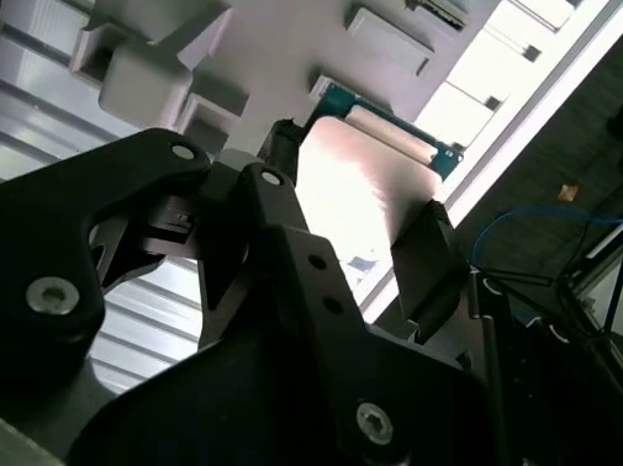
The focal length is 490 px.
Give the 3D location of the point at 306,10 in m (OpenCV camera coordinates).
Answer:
(-0.003, -0.138, 0.297)

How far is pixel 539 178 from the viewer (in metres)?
1.29

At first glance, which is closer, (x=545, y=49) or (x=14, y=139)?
(x=545, y=49)

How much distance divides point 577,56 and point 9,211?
349 mm

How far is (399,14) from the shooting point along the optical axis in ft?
0.98

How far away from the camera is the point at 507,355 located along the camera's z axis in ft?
0.30

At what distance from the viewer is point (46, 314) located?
0.06 meters

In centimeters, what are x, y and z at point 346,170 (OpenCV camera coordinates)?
(1.0, -1.8, 14.3)

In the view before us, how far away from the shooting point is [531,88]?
0.33m

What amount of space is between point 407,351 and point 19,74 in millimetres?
348

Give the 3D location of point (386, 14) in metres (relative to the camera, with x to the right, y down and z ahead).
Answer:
(0.047, -0.136, 0.298)

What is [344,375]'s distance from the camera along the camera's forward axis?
6.8 centimetres

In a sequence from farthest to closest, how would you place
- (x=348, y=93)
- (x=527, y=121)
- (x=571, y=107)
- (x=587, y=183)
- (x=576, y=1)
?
(x=587, y=183), (x=571, y=107), (x=527, y=121), (x=576, y=1), (x=348, y=93)

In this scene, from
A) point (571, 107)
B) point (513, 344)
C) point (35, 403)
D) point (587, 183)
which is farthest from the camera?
point (587, 183)

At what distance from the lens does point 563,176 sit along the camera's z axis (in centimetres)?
128.7

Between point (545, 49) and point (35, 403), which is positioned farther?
point (545, 49)

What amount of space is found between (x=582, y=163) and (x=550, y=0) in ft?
3.67

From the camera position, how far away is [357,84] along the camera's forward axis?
32.3 centimetres

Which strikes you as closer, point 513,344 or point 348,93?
point 513,344

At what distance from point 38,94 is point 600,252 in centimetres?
118.2

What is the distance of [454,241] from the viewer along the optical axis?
13.9 centimetres

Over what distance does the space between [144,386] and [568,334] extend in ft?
0.31

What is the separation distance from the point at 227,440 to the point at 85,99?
334 mm
